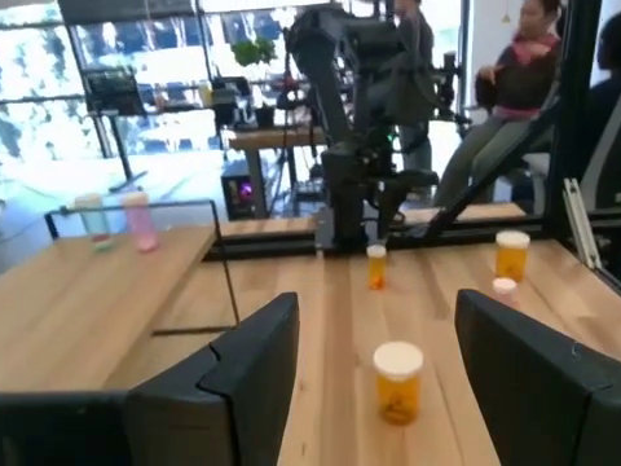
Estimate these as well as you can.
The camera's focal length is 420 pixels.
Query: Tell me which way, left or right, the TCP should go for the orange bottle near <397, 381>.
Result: Right!
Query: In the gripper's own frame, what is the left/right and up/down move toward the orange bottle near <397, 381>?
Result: Right 4.3cm, down 19.7cm
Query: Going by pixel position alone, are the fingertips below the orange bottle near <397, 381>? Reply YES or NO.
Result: NO
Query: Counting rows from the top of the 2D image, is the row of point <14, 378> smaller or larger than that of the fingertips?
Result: Larger
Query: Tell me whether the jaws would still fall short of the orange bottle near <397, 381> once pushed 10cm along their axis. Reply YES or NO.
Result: YES
